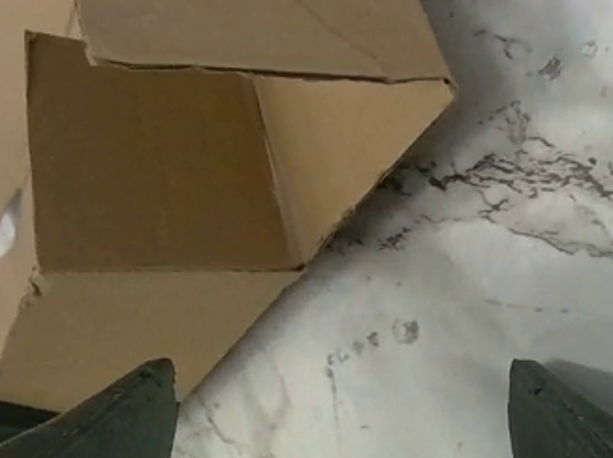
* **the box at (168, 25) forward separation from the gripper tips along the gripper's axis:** 1.9 centimetres
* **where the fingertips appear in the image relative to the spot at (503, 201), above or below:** below
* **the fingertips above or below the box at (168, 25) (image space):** below
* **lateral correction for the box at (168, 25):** left
